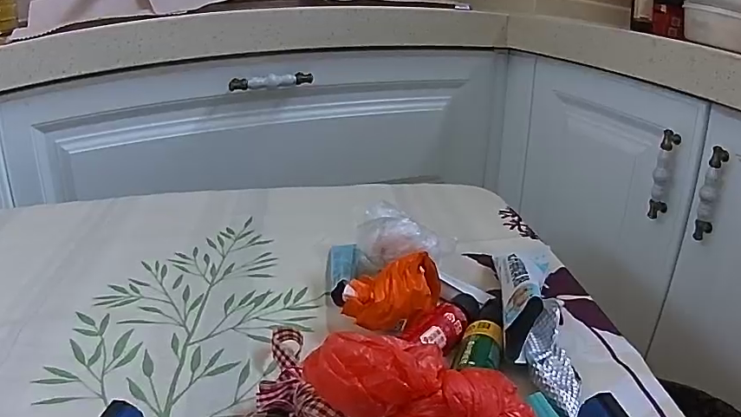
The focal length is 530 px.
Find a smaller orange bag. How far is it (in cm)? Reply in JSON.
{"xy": [383, 299], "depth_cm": 29.2}
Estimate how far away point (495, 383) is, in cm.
21.1
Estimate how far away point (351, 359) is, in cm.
19.9
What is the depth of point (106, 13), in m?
0.677
